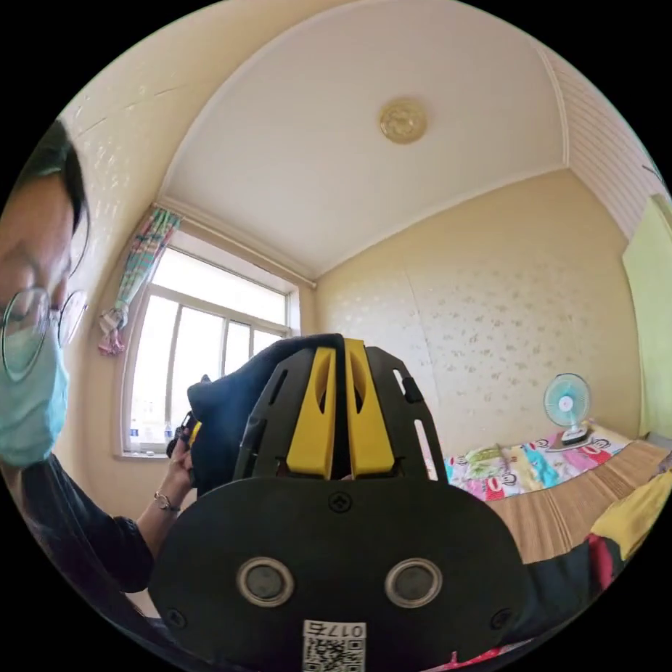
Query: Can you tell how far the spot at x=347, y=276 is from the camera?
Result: Maybe 2906 mm.
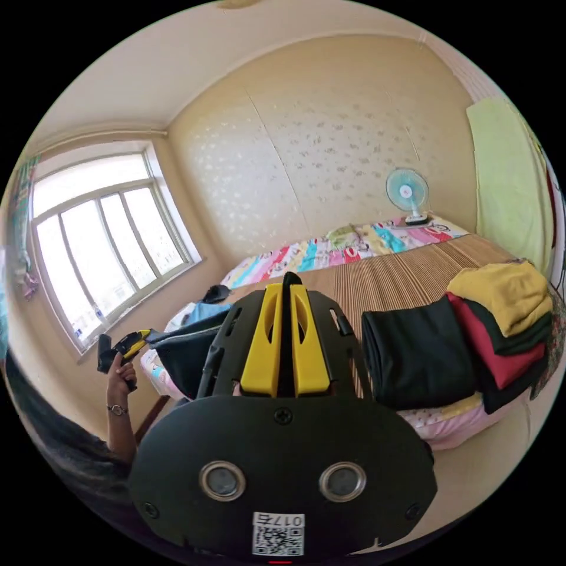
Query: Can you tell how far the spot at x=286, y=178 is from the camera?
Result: Maybe 1635 mm.
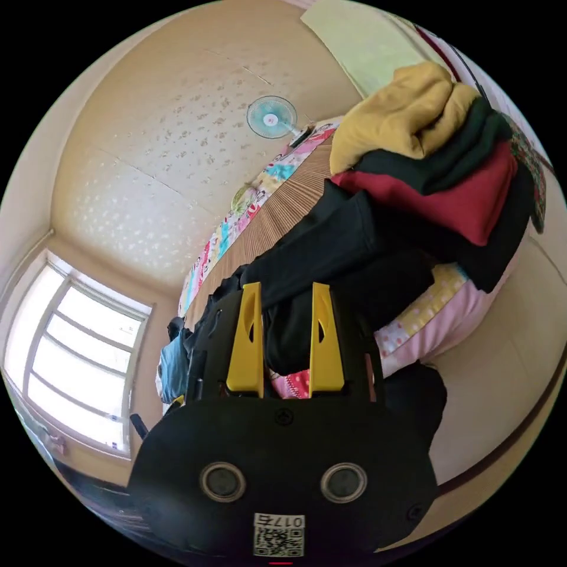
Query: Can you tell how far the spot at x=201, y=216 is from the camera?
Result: Maybe 1593 mm.
